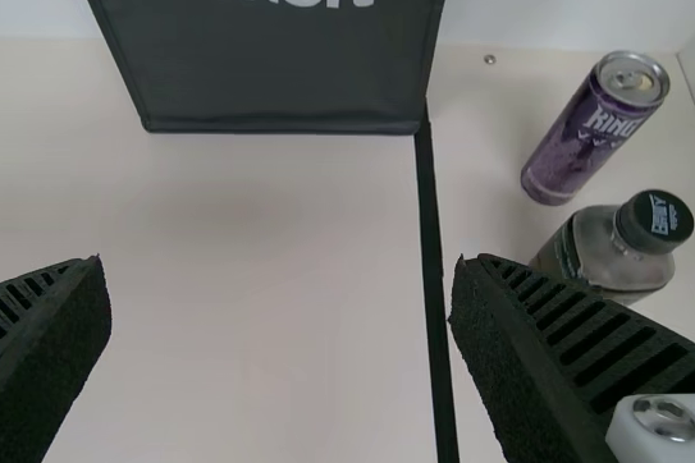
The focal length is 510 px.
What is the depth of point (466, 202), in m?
0.502
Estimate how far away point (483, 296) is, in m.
0.097
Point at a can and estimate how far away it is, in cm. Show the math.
Position in the image: (591, 129)
Edges: (526, 193), (652, 59)
Apparent size = √((652 - 526)² + (193 - 59)²) = 184 px
Real size ≈ 15.7 cm
Depth = focal length × real size / apparent size = 510 × 15.7 / 184 = 43.5 cm
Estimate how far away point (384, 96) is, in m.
0.482
